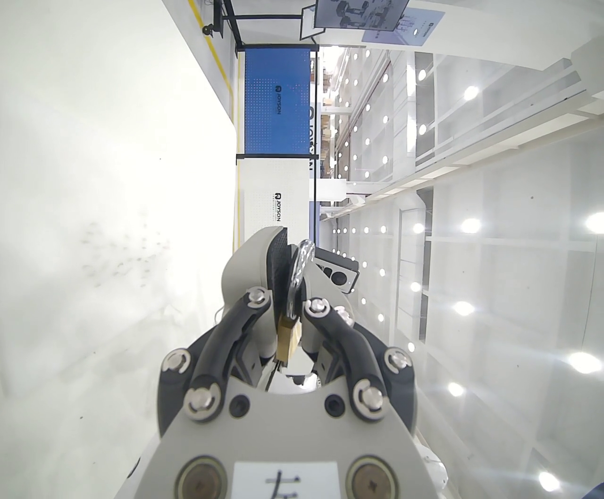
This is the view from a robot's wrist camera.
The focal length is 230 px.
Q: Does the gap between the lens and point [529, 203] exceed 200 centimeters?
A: yes
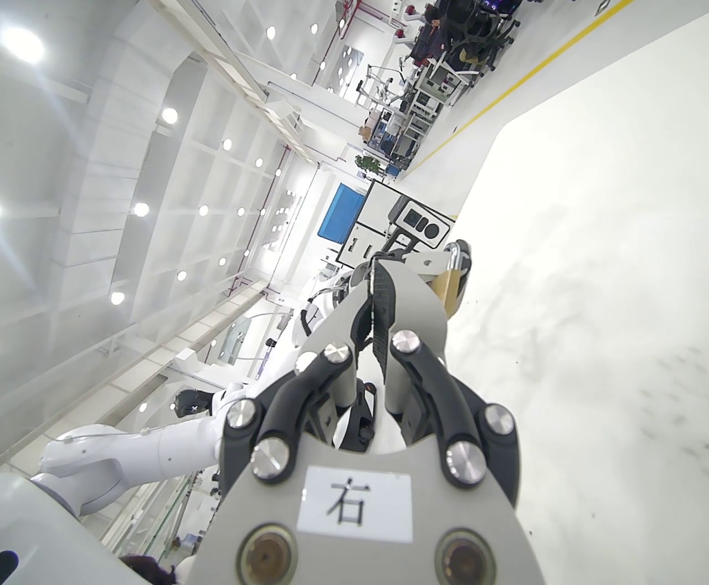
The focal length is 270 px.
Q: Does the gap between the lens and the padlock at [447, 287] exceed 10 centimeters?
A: yes
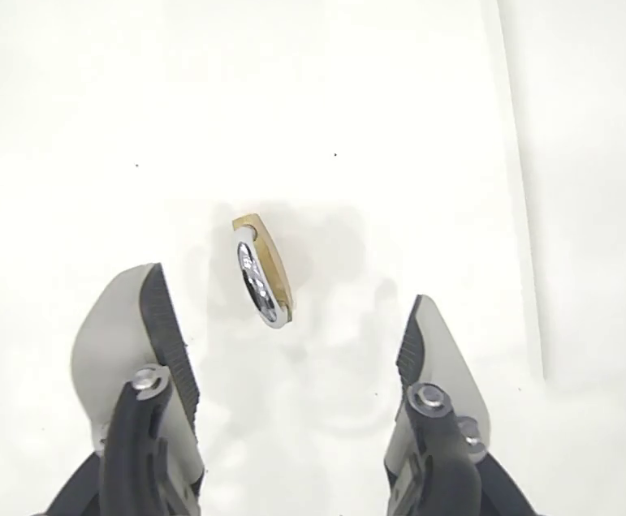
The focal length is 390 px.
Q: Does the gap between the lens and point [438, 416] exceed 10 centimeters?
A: no
